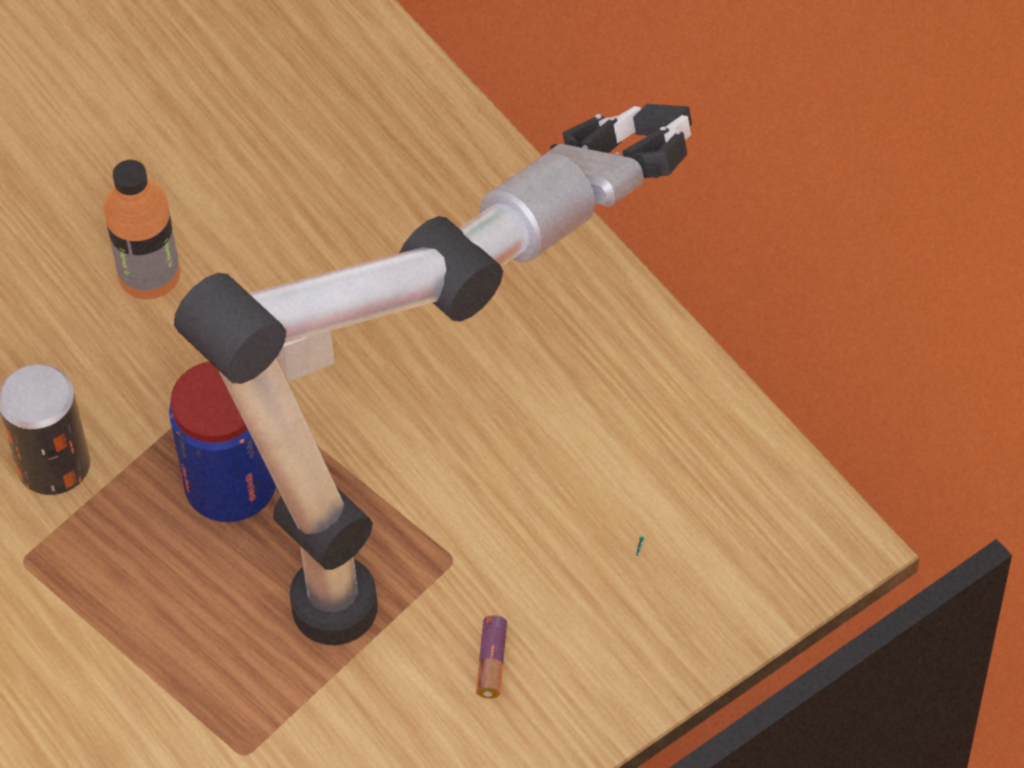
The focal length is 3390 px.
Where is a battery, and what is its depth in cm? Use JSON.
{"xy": [491, 657], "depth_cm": 288.8}
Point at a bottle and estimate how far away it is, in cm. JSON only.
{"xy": [141, 233], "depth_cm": 302.7}
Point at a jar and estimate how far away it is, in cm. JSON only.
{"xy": [216, 449], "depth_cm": 287.7}
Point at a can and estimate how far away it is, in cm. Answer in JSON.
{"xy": [44, 429], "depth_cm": 291.0}
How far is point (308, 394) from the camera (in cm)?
305.8
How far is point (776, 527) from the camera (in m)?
2.97
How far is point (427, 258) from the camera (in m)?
2.59
